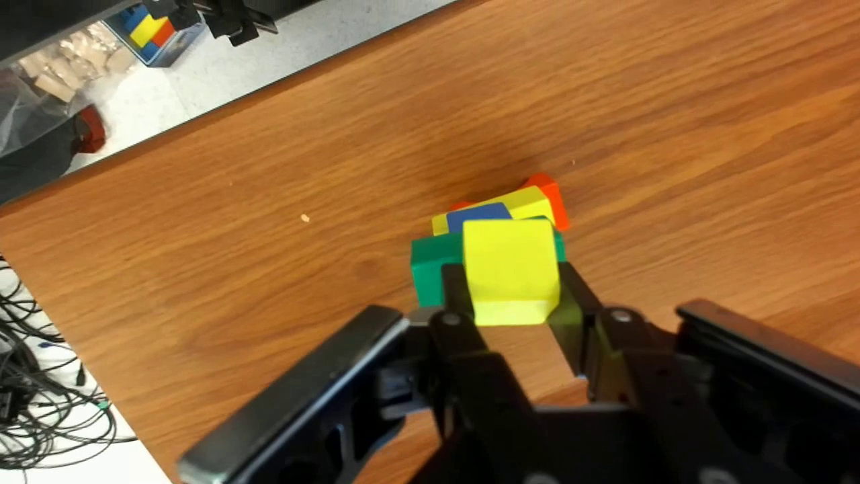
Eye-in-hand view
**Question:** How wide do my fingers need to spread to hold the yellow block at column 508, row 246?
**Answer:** I'd estimate 2.9 centimeters.

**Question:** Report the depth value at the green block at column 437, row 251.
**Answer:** I'd say 20.0 centimeters.

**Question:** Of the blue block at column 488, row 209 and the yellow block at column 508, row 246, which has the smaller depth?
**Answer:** Should be the yellow block.

